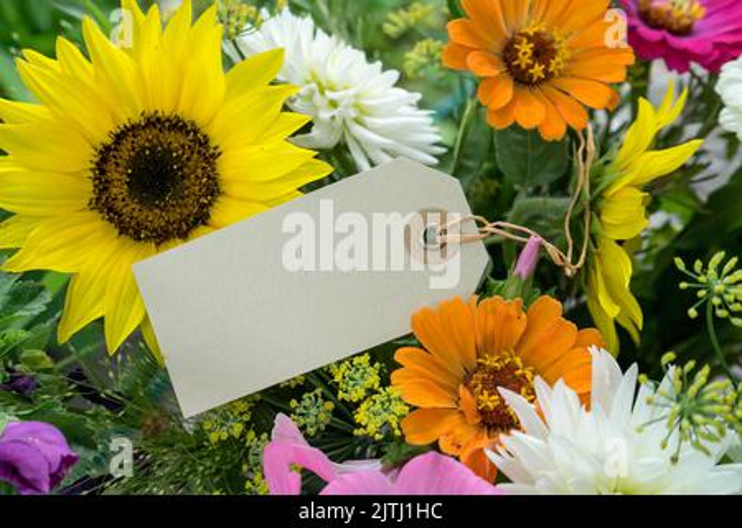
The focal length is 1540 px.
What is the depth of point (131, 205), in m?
0.484
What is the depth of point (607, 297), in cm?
48.7
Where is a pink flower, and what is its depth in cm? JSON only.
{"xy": [363, 471], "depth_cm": 43.3}
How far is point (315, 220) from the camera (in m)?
0.467
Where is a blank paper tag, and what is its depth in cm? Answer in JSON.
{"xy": [305, 282], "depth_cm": 46.8}
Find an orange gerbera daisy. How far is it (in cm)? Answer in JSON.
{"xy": [485, 368], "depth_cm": 45.8}
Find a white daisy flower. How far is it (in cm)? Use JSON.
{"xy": [343, 94], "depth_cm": 50.8}
